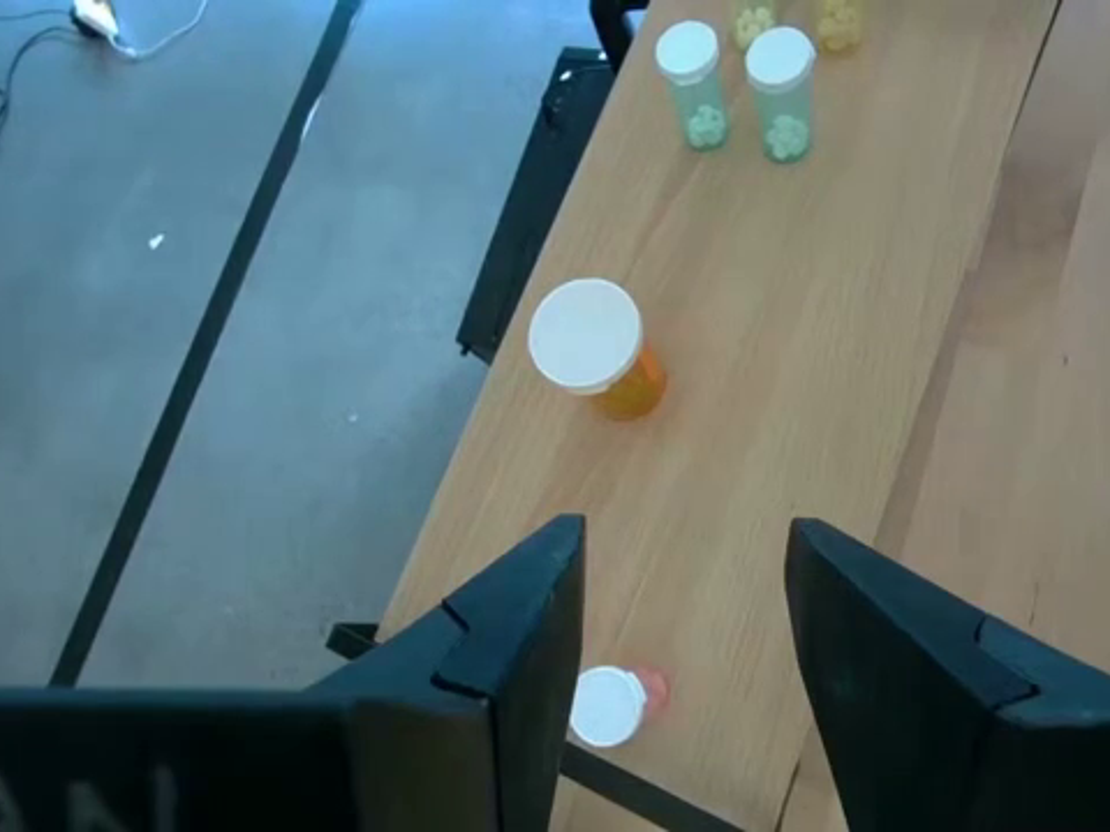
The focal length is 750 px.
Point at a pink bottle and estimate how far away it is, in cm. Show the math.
Pixel: (613, 706)
Edge pixels: (620, 669), (620, 743)
Apparent span = 743 - 669 = 74 px
Real span ≈ 2.4 cm
Depth = focal length · real span / apparent span = 750 · 2.4 / 74 = 24.3 cm
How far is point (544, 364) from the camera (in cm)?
28.4
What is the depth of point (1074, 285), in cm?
45.3
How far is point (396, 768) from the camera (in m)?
0.038
